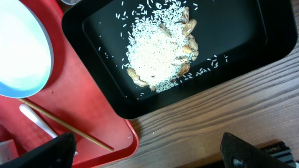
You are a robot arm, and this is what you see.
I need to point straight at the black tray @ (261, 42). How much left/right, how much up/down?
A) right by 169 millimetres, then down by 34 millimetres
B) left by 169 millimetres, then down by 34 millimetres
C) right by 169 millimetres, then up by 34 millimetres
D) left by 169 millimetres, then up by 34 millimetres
C)
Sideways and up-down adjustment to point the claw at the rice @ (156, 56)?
right by 13 millimetres, then up by 10 millimetres
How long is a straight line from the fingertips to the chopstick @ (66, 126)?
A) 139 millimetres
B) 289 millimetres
B)
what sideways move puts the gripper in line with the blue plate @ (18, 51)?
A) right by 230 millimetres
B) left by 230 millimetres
B)
